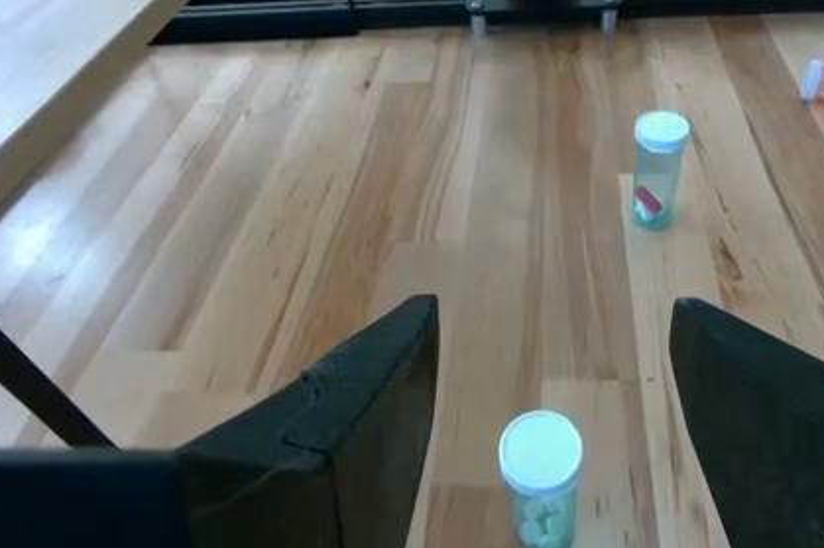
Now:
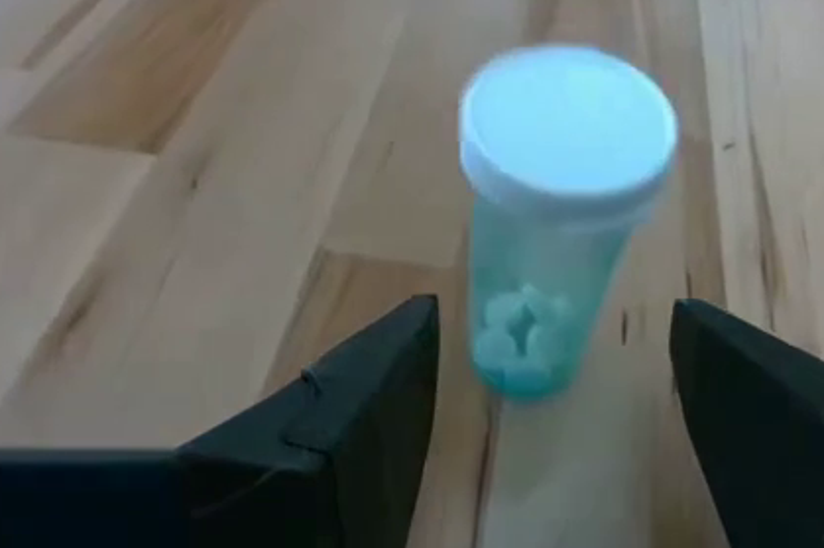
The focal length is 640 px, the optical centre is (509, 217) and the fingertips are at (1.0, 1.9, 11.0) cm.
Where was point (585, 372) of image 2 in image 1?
[577, 538]
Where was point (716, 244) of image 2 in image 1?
[645, 448]
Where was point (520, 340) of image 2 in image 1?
[543, 525]
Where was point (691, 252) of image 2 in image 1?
[630, 454]
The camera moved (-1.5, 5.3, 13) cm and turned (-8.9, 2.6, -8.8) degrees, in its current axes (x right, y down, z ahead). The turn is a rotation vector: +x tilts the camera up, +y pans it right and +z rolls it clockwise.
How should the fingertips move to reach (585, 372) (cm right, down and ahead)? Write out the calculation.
Same point in image 1: (577, 538)
Lens distortion: small
With the camera's turn undone = (577, 538) rotated by (8.9, -2.6, 8.8) degrees = (505, 425)
Parallax in x = 505 - 585 = -80 px
Pixels from centre = 505 - 509 = -4 px
Depth = (focal length * move right - pixels from centre * move ahead) / parallax = (640 * (-1.5) - (-4) * 13) / (-80) = (-960 - (-52)) / (-80) = -908 / (-80) = 11.3 cm
Right of the camera = (x - centre x) * depth / focal length = (585 - 509) * 11.3 / 640 = 1.3 cm
Down from the camera = (y - centre y) * depth / focal length = (372 - 217) * 11.3 / 640 = 2.7 cm
Offset = (right, down, depth) - fingertips = (1.3, 2.7, 11.3) - (1.0, 1.9, 11.0) = (0.3, 0.8, 0.3) cm
Between the fingers? yes
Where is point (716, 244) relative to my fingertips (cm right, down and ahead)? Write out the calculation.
Same point in image 1: (645, 448)
Lens distortion: small
With the camera's turn undone = (645, 448) rotated by (8.9, -2.6, 8.8) degrees = (582, 355)
Parallax in x = 582 - 716 = -134 px
Pixels from centre = 582 - 509 = 73 px
Depth = (focal length * move right - pixels from centre * move ahead) / parallax = (640 * (-1.5) - 73 * 13) / (-134) = (-960 - 949) / (-134) = -1909 / (-134) = 14.2 cm
Right of the camera = (x - centre x) * depth / focal length = (716 - 509) * 14.2 / 640 = 4.6 cm
Down from the camera = (y - centre y) * depth / focal length = (244 - 217) * 14.2 / 640 = 0.6 cm
Offset = (right, down, depth) - fingertips = (4.6, 0.6, 14.2) - (1.0, 1.9, 11.0) = (3.6, -1.3, 3.2) cm
Between the fingers? no
